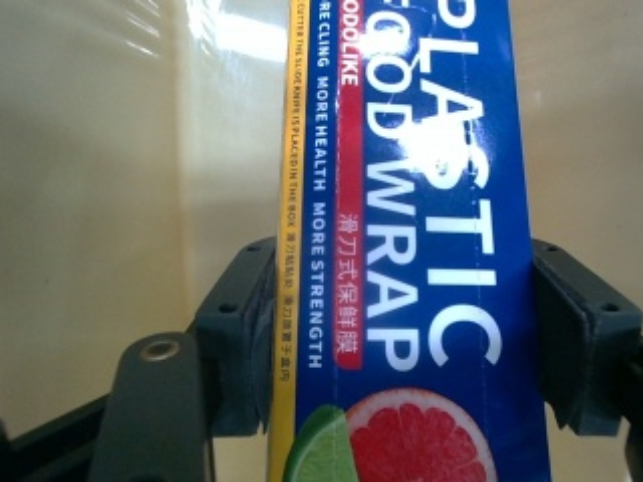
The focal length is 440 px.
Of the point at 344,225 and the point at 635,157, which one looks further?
the point at 635,157

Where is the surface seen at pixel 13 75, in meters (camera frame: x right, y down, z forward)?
(-0.062, -0.034, 0.093)

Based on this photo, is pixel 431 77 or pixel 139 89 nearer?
pixel 431 77

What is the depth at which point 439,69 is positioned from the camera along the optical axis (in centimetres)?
9.2

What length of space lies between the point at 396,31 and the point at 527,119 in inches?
7.10

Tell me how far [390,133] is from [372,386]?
0.050 m

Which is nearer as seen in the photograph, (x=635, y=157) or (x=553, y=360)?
(x=553, y=360)

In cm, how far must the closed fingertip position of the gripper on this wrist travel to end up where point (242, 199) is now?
13.4

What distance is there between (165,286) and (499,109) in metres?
0.157

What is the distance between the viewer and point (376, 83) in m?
0.091

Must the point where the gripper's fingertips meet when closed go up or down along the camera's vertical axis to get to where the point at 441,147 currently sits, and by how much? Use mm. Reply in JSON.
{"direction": "up", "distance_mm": 27}

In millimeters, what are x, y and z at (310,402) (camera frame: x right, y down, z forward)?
(-2, 30, 80)

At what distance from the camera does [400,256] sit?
3.32 inches

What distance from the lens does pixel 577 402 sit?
0.071m

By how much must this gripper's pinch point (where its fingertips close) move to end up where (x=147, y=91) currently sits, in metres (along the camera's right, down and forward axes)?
(-0.084, -0.065, 0.059)

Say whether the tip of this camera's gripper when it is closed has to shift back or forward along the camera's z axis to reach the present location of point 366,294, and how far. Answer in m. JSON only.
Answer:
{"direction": "back", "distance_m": 0.029}

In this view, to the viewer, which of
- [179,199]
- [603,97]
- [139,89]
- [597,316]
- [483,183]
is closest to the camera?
[597,316]

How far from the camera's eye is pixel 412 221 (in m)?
0.085

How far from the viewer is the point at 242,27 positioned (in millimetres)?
210

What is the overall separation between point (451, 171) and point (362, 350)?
1.57 inches

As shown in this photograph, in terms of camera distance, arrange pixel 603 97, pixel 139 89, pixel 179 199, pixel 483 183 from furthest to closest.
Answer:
pixel 603 97, pixel 179 199, pixel 139 89, pixel 483 183

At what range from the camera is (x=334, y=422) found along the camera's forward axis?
79 millimetres

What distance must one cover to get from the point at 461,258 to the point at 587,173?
0.222m

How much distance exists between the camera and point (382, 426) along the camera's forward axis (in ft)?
0.261

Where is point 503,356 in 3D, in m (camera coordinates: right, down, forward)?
(0.035, 0.022, 0.082)

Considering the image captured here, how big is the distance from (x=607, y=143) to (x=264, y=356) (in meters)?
0.263

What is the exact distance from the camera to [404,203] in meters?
0.086
